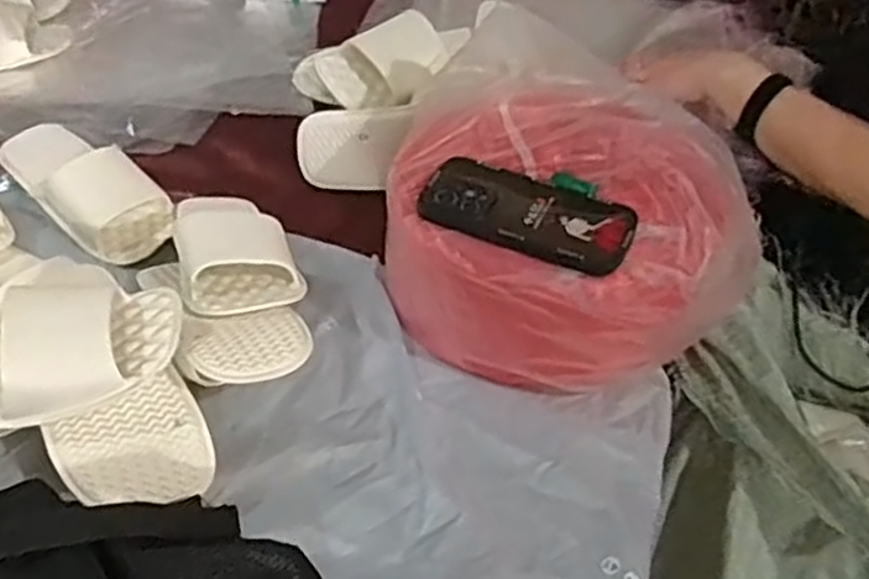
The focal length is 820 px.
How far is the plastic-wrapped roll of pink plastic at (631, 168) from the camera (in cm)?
72.1
